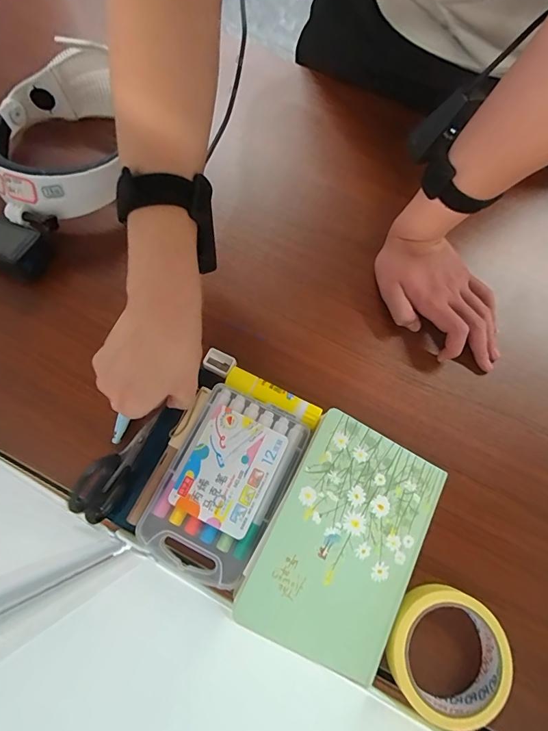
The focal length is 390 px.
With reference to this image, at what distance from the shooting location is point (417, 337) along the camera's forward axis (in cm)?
43.3

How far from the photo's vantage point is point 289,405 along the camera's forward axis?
1.252 feet

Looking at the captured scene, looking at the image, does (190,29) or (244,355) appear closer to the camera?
(190,29)

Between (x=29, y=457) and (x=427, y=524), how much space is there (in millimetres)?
377

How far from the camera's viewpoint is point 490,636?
33.1cm

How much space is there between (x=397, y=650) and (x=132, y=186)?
0.416 meters

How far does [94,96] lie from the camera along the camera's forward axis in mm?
490

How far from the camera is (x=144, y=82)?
272mm

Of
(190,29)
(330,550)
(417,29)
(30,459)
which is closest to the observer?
(190,29)

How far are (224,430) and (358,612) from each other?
0.620 feet

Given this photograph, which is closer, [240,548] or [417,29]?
[240,548]

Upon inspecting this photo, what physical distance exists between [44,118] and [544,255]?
0.642 meters

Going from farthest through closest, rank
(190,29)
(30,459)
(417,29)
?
(417,29), (30,459), (190,29)

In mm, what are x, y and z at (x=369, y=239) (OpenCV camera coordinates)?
(108, -143, 449)

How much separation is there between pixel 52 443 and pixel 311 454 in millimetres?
251

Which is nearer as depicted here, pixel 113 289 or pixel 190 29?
pixel 190 29

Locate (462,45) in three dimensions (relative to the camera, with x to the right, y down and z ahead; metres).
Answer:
(0.189, -0.320, 0.396)

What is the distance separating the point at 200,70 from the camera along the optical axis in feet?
0.948

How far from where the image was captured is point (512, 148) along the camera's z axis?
0.951 feet

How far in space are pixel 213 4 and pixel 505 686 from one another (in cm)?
56.4

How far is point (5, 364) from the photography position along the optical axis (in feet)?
1.344

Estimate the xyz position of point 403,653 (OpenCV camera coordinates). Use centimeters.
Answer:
(10.5, 23.5, 32.3)

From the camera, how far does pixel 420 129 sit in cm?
38.4
